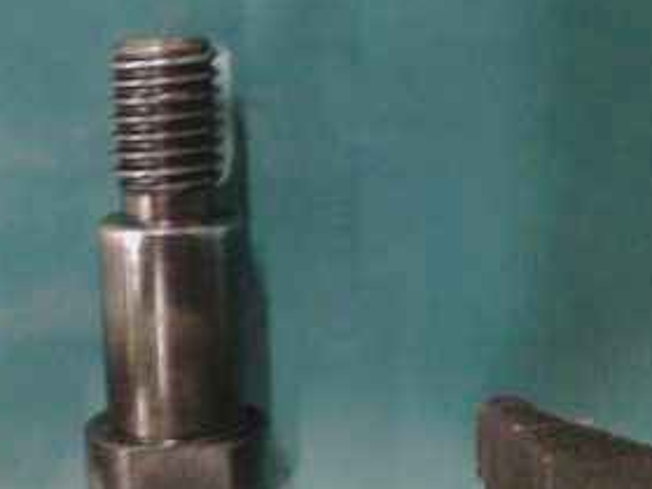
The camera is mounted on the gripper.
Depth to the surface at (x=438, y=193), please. The depth is 15.8 cm.
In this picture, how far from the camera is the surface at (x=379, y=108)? Close to 15.5 cm.
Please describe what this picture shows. The picture shows a stepped metal part with a threaded end against a plain teal surface, with part of a dark, blocky object visible at the lower right edge.
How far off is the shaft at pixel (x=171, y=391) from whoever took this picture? 14.6 cm from the camera.
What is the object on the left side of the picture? It is a metal bolt or shaft with a threaded end and a smooth cylindrical section.
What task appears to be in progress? The task cannot be determined with certainty, although the gripper may be about to pick up the metal part.
